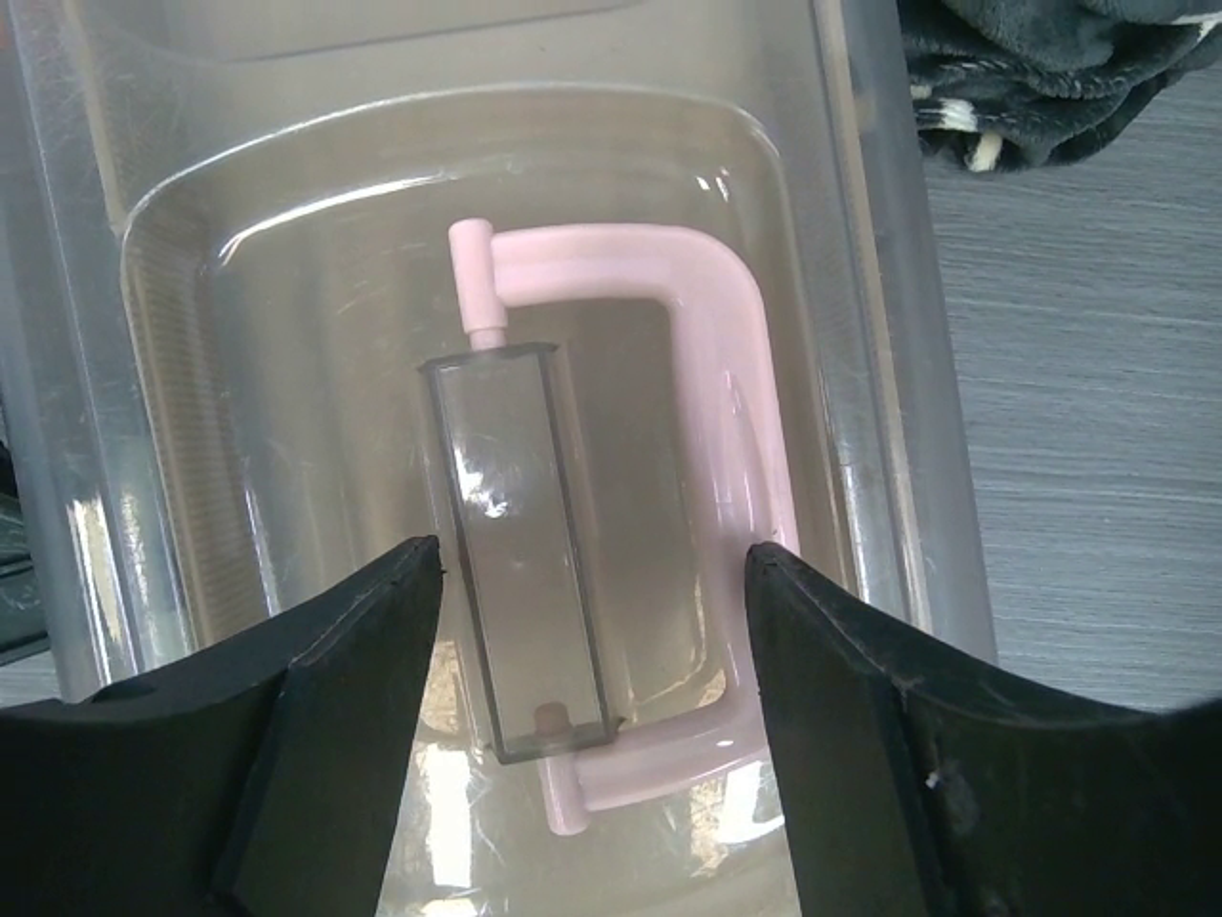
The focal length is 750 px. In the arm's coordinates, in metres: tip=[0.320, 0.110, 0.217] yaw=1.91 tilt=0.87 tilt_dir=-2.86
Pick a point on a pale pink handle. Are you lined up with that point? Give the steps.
Pale pink handle: pixel (676, 266)
Going straight down, the gripper lands at: (589, 556)
Error right in the image: about 0.017 m
Error up in the image: about 0.057 m
Image right, in the arm's axes = (cos(yaw), sin(yaw)) = (cos(1.91), sin(1.91)) = (-0.333, 0.943)
Image up, in the arm's axes = (-sin(yaw), cos(yaw)) = (-0.943, -0.333)
Move = error right * image right + error up * image up = 0.017 * (-0.333, 0.943) + 0.057 * (-0.943, -0.333) = (-0.059, -0.003) m
Goal = tip + move = (0.320, 0.110) + (-0.059, -0.003) = (0.261, 0.107) m
Distance to move = sqrt((-0.059)^2 + (-0.003)^2) = 0.059 m
Lined up (within 0.02 m)? 0.059 >= 0.02, so no
